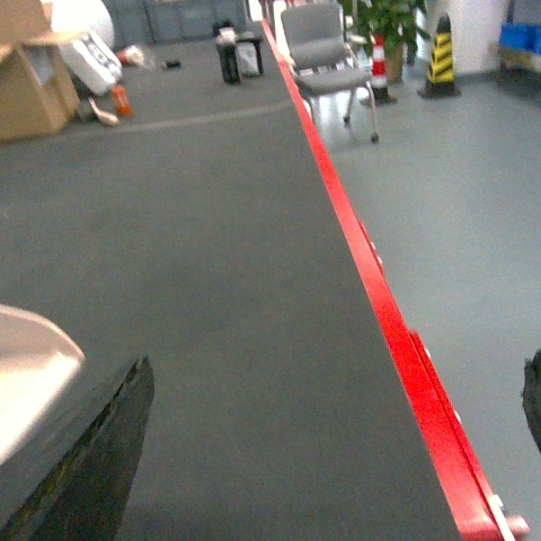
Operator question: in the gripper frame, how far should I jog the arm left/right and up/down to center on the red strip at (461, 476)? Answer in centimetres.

14 cm right, then 27 cm down

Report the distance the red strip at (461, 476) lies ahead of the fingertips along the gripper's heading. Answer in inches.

7 in

